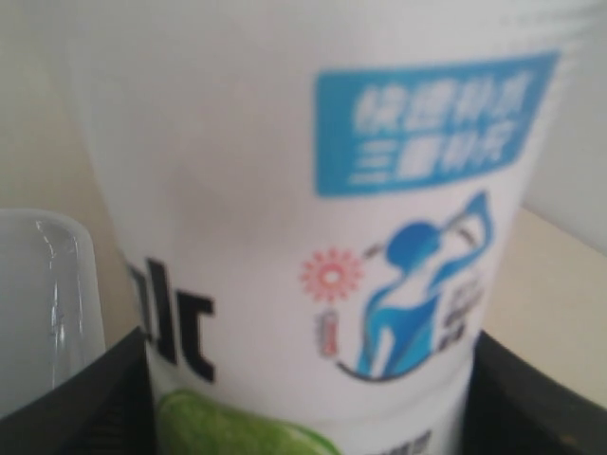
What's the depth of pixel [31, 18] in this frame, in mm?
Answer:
508 mm
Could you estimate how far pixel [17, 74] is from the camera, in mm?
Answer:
373 mm
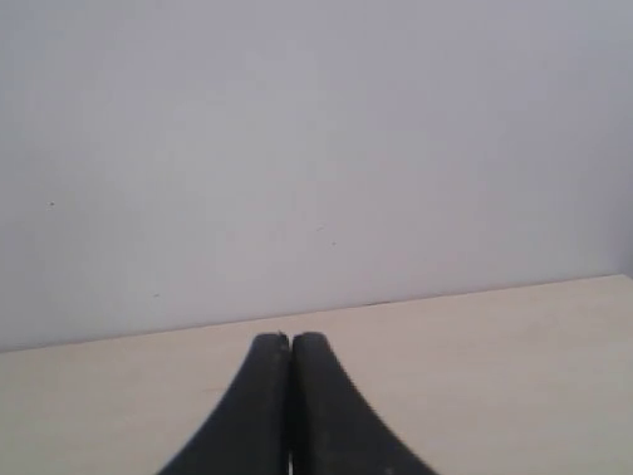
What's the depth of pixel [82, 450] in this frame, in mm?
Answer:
516 mm
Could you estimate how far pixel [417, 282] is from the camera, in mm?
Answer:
721 mm
